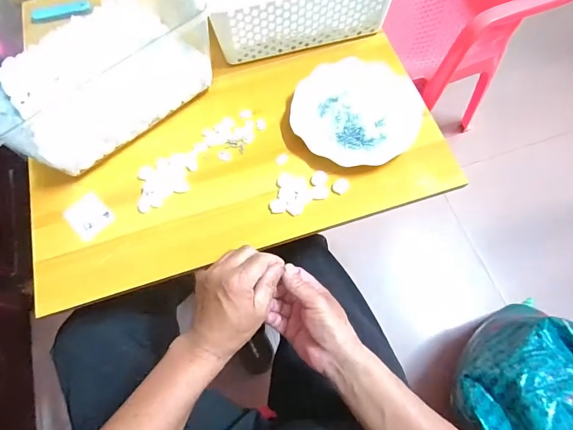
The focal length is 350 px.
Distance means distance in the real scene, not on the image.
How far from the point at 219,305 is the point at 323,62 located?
1.340ft

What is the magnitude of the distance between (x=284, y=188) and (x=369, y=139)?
144mm

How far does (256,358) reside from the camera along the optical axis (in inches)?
32.77

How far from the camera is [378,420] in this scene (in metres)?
0.35

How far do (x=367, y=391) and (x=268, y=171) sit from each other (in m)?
0.31

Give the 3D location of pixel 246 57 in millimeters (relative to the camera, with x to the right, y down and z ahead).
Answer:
(-64, -251, 554)

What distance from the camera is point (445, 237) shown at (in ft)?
3.54

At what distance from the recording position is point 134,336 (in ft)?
1.70

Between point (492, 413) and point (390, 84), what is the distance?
58.9cm

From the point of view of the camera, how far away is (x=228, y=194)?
498mm

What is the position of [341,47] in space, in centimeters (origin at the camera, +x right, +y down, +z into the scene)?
(8.9, -27.4, 56.8)

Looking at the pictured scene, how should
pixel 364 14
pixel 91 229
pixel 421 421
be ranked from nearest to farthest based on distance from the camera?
pixel 421 421 → pixel 91 229 → pixel 364 14

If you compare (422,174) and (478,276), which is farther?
(478,276)

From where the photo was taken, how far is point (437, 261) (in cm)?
111.3

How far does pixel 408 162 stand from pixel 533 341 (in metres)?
0.45

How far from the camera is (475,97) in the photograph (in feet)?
3.19

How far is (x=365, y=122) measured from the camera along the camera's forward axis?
519 millimetres

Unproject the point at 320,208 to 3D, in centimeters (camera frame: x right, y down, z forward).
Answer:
(4.7, -0.8, 47.6)

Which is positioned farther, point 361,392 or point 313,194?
point 313,194

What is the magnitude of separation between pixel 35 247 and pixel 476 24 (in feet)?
2.57

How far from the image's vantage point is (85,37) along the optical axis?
22.27 inches

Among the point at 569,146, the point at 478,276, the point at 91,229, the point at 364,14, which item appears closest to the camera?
the point at 91,229
